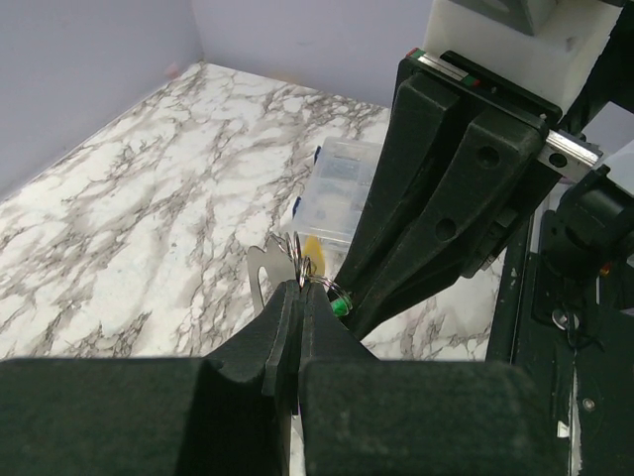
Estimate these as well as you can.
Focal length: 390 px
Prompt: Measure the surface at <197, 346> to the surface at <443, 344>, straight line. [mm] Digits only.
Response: 280

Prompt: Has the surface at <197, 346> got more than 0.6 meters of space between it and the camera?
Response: no

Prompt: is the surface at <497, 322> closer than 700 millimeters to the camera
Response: yes

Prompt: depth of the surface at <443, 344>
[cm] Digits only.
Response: 44.4

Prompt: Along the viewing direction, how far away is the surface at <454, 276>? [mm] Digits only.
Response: 200

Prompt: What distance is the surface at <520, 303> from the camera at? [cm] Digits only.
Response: 48.5

